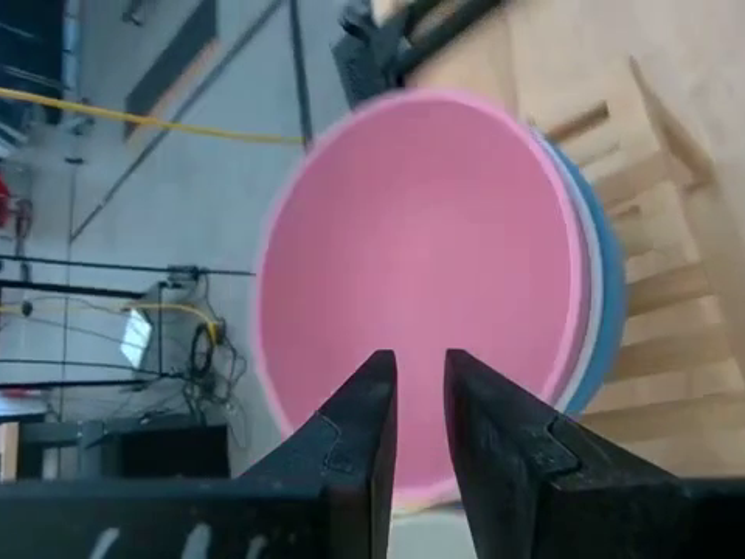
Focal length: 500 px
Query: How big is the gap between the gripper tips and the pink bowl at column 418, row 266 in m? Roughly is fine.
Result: The fingertips are 0.13 meters from the pink bowl.
